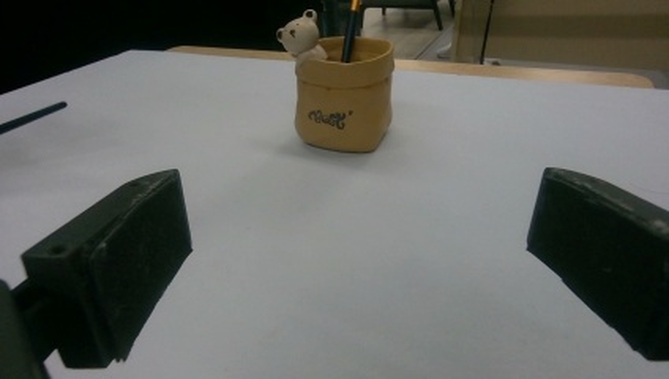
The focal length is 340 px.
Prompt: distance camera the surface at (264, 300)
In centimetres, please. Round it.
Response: 18 centimetres

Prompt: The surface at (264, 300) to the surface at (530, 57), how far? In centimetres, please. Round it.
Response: 156 centimetres

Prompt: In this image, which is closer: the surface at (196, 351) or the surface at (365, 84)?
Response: the surface at (196, 351)

